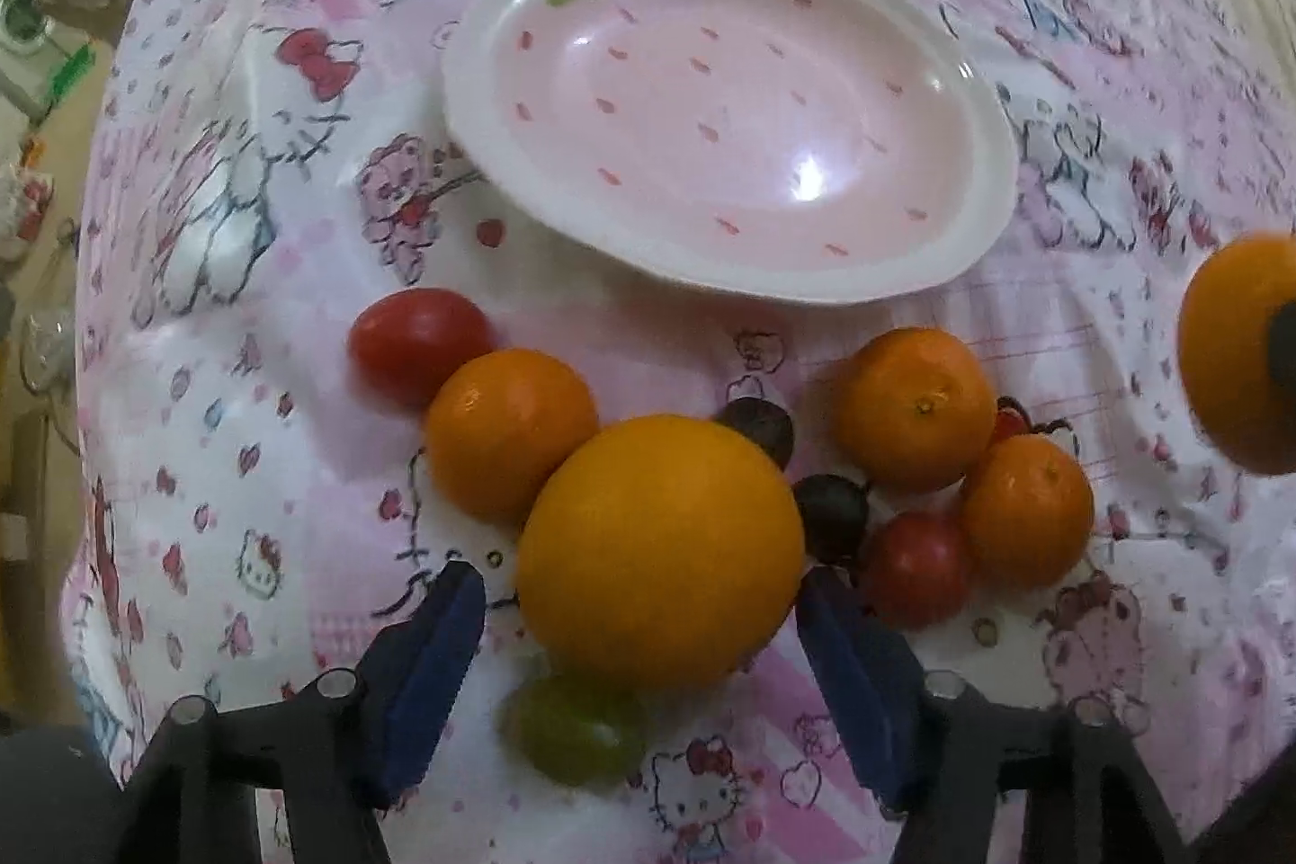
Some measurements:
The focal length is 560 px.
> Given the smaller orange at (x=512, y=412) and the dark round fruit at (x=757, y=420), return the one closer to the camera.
Looks like the smaller orange.
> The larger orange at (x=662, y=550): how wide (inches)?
Close to 2 inches.
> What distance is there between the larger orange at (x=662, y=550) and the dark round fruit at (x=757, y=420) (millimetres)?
That's roughly 58 millimetres.
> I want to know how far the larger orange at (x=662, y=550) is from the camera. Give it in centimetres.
10 centimetres, roughly.
